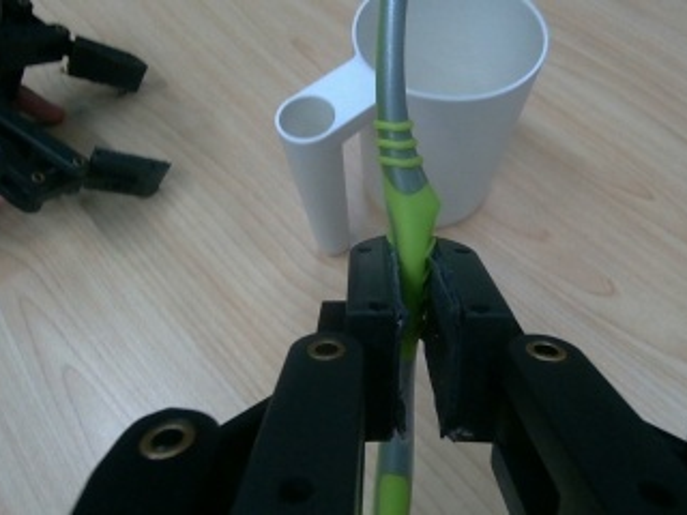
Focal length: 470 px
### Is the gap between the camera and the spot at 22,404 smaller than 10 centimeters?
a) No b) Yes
a

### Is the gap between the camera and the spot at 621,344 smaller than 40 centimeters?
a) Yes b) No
a

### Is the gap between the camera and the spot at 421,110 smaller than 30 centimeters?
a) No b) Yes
b

